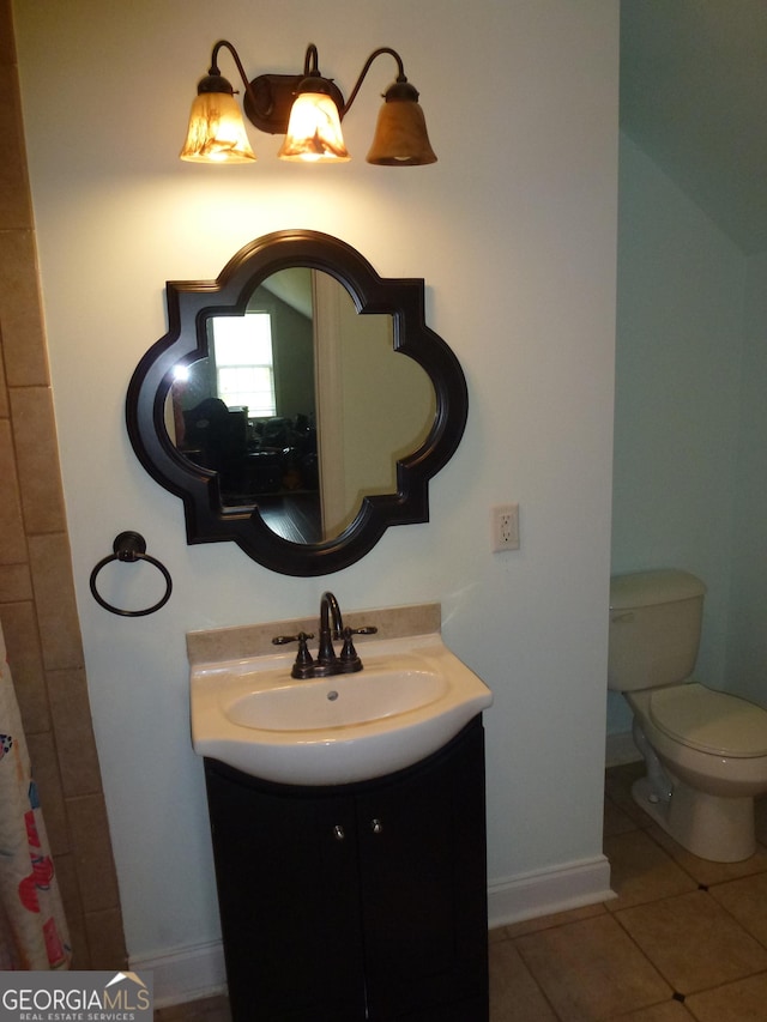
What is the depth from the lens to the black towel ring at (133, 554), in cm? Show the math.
Opposite edges: (130, 530), (130, 618)
Actual span across the view ≈ 18.7 cm
Span in pixels = 618 − 530 = 88 px
Focal length ≈ 710 px
Depth = focal length × actual span / span in pixels = 710 × 18.7 / 88 = 150.9 cm
